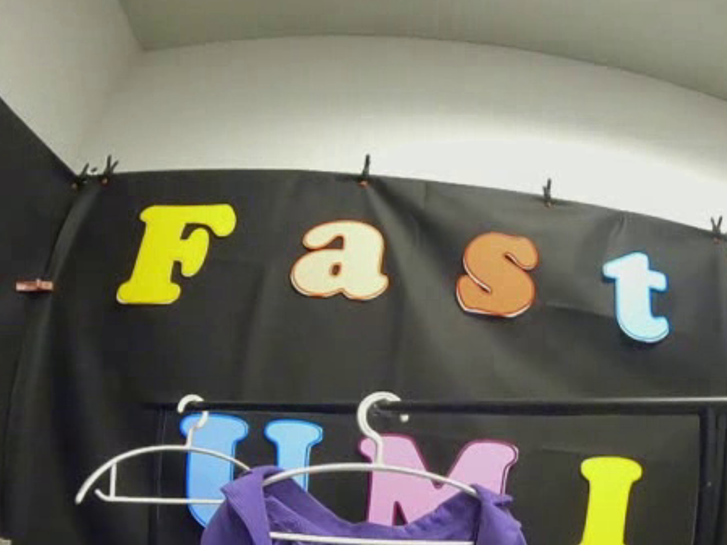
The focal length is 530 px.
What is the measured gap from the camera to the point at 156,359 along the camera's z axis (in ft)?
3.70

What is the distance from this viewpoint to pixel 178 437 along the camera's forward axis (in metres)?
1.04

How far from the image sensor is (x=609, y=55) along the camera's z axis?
2.14m

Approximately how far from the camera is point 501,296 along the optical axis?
122.8cm

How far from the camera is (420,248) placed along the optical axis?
1.30m

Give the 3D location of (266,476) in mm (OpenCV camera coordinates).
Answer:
(-113, 240, 513)

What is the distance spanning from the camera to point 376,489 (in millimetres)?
973

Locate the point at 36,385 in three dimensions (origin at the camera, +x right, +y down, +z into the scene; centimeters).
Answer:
(-82.3, 24.0, 107.6)

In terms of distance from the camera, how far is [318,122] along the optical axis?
74.15 inches

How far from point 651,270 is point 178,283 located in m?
1.23

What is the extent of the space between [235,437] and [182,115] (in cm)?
146.4

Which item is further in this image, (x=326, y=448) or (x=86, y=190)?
(x=86, y=190)

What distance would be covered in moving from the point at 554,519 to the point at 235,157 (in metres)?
1.60

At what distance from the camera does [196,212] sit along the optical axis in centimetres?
132.0

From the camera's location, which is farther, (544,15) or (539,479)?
(544,15)

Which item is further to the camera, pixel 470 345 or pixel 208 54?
pixel 208 54

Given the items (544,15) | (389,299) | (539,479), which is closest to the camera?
(539,479)

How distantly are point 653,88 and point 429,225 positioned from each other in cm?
170.1

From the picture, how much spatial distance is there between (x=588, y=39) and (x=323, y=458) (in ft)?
7.60

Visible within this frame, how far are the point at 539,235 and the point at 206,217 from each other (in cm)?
86.9

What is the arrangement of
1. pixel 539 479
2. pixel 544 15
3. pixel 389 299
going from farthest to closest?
pixel 544 15 → pixel 389 299 → pixel 539 479

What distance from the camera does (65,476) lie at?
3.238 ft

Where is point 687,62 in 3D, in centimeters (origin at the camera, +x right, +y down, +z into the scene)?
(144.1, -130.7, 201.2)
